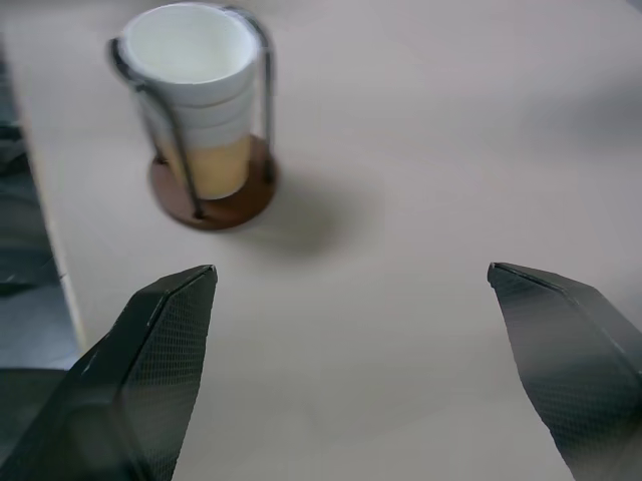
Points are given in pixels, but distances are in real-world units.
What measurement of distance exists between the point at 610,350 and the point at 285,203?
27.4cm

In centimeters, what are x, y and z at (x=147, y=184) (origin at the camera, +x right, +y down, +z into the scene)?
(-13.5, -4.5, 31.8)

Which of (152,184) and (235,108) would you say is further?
(152,184)

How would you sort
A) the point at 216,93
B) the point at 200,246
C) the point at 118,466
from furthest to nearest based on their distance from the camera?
the point at 200,246, the point at 216,93, the point at 118,466

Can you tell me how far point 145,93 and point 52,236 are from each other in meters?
0.155

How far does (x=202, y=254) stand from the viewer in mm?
296

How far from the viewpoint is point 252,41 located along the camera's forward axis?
221 mm

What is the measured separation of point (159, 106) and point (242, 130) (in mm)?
57

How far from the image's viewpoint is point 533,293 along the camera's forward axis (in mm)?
84

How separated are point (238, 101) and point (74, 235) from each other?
0.169 m

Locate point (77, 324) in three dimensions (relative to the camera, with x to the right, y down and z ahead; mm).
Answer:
(-161, 57, 265)

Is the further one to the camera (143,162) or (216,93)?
(143,162)

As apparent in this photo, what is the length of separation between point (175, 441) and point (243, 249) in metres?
0.233

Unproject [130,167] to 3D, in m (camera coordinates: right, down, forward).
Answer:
(-0.152, -0.060, 0.323)

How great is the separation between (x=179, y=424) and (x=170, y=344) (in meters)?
0.016

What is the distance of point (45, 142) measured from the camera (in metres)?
0.328

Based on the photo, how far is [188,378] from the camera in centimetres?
7.9

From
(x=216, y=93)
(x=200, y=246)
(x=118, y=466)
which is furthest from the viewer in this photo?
(x=200, y=246)

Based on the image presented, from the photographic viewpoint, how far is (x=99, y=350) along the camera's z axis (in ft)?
0.209

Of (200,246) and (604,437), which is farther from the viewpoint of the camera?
(200,246)

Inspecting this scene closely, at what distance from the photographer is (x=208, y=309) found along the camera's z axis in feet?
0.316

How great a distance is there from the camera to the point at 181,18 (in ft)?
0.721

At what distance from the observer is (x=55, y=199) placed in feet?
1.001
